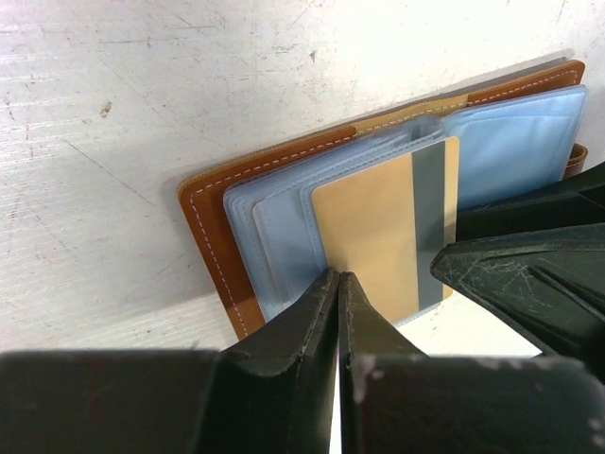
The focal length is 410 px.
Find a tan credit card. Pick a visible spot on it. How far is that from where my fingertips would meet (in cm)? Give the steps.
Where the fingertips would meet: pixel (338, 278), depth ≈ 14.9 cm
Tan credit card: pixel (386, 210), depth ≈ 14.4 cm
Ahead = object depth - fingertip depth = 14.4 - 14.9 = -0.5 cm
Right of the fingertips ≈ 1.7 cm
Down from the fingertips ≈ -2.5 cm
Distance = sqrt(ahead^2 + right^2 + down^2) = sqrt((-0.5)^2 + 1.7^2 + (-2.5)^2) = 3.1 cm
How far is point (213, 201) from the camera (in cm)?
12.2
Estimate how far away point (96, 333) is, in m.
0.131
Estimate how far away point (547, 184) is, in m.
0.175
